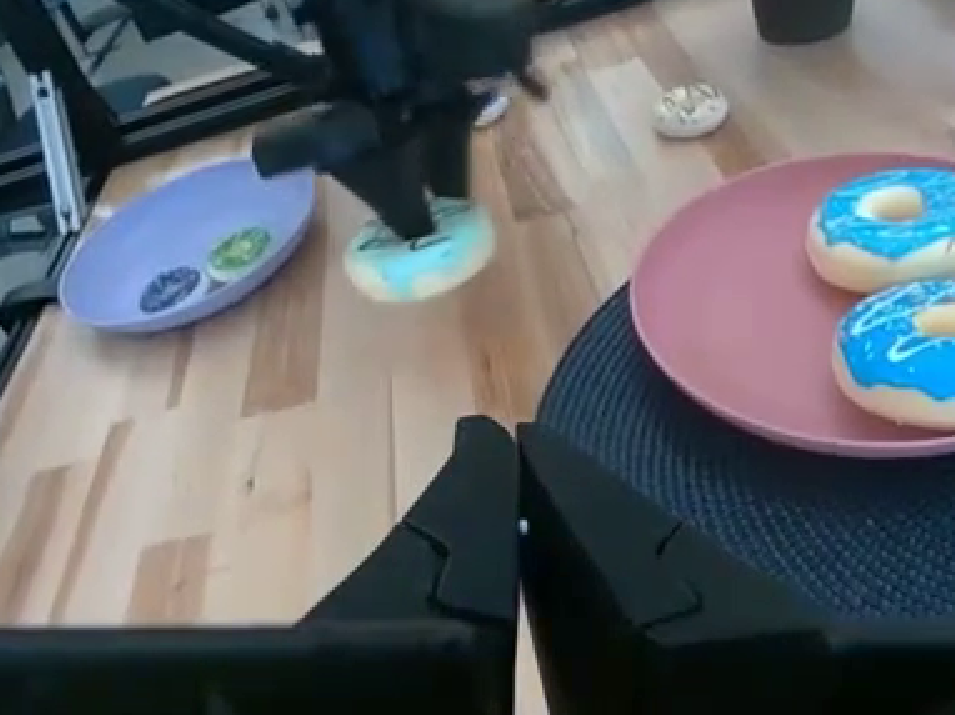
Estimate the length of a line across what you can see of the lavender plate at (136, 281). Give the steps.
Real span ≈ 19.0 cm
Edges: (66, 310), (314, 186)
Span in pixels = √((314 - 66)² + (310 - 186)²) = 277 px
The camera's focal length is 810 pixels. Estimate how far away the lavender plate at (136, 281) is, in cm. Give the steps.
Depth = focal length · real span / span in pixels = 810 · 19.0 / 277 = 55.6 cm
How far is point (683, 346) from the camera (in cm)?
37.0
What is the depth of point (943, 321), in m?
0.307
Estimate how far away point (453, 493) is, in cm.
8.2
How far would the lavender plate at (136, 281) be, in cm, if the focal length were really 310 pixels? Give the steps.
Depth = focal length · real span / span in pixels = 310 · 19.0 / 277 = 21.3 cm
